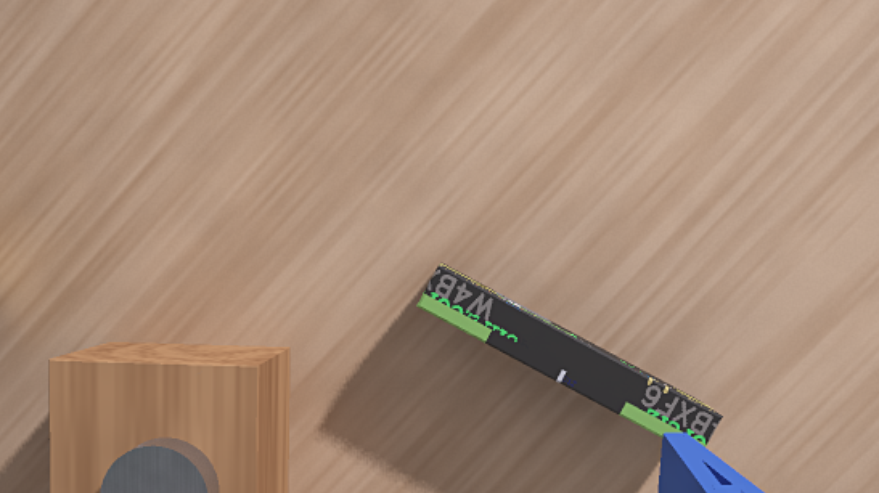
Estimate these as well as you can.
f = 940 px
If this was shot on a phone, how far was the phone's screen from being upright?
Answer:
Approx. 88 degrees.
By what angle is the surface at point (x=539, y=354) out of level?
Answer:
Approx. 0 degrees.
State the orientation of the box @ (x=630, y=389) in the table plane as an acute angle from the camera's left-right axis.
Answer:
Approx. 28 degrees.
